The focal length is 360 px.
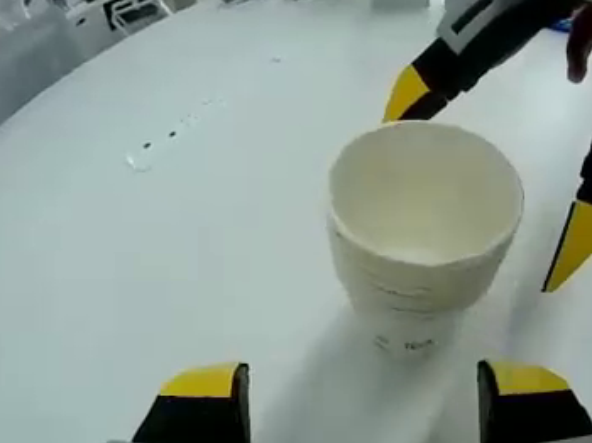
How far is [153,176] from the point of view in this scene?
354 mm

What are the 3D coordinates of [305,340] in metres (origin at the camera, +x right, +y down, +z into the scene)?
(0.004, 0.075, 0.216)

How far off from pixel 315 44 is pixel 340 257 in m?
0.483

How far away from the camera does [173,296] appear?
25.4 cm

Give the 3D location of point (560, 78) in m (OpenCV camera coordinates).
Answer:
(0.365, -0.201, 0.371)

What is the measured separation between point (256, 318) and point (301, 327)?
32 mm

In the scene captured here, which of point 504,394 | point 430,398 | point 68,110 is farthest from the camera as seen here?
point 68,110

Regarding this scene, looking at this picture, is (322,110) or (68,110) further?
(68,110)

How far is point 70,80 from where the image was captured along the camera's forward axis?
26.50 inches

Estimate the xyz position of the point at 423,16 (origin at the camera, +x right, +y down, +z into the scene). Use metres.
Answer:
(0.229, -0.391, 0.565)

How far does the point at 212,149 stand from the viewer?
0.364 meters

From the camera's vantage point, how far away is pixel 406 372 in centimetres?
19.0

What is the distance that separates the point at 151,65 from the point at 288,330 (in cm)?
58.1

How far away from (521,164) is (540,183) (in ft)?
0.090

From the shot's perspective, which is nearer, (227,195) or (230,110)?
(227,195)

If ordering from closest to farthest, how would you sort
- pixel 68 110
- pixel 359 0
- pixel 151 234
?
pixel 151 234 < pixel 68 110 < pixel 359 0

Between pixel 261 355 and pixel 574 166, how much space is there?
1.056 ft

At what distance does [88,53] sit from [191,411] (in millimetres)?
2730

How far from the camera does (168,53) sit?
617mm

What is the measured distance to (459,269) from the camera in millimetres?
101

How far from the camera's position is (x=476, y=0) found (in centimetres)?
13.3

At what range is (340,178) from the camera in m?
0.135

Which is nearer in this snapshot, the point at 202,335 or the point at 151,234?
the point at 202,335
